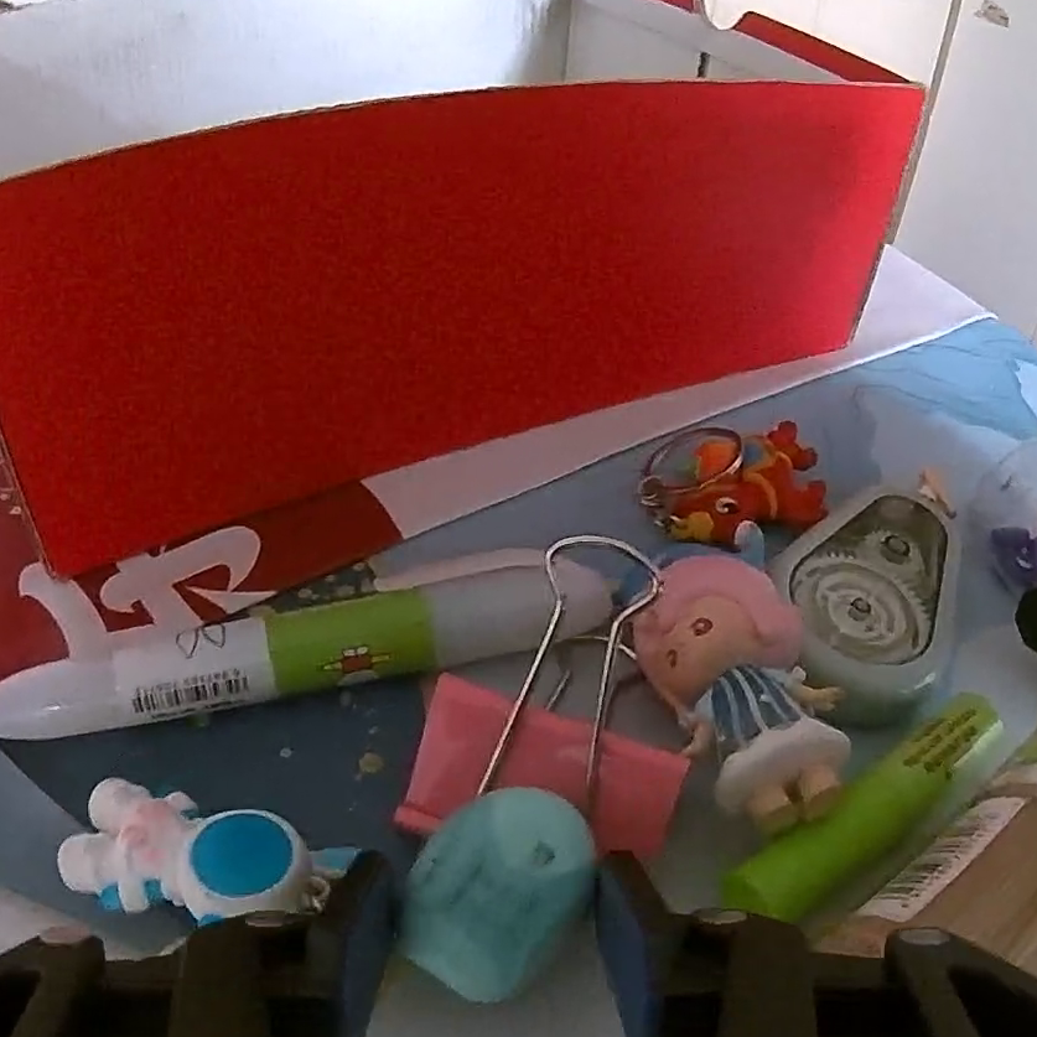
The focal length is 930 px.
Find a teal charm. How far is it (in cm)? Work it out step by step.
Location: (499, 881)
Edges: (436, 977), (559, 797)
Span in the image = √((559 − 436)² + (977 − 797)²) = 218 px
Real span ≈ 3.5 cm
Depth = focal length × real span / span in the image = 930 × 3.5 / 218 = 14.9 cm
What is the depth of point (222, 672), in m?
0.19
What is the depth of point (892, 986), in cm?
8.5
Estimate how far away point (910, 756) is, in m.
0.18
